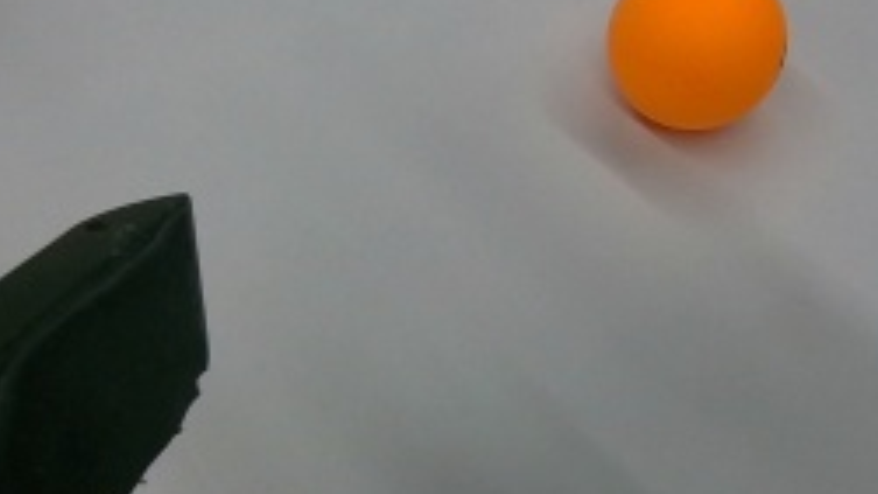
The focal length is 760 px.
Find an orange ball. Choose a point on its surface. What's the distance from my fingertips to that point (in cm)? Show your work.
Where the fingertips would meet: at (562, 218), depth ≈ 11.2 cm
Orange ball: at (697, 40), depth ≈ 15.8 cm
Forward = object depth - fingertip depth = 15.8 - 11.2 = 4.6 cm
Right of the fingertips ≈ 3.2 cm
Down from the fingertips ≈ -3.4 cm
Total distance = √(forward² + right² + down²) = √(4.6² + 3.2² + (-3.4)²) = 6.6 cm
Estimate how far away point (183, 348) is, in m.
0.08
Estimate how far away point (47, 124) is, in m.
0.18
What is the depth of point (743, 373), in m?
0.15
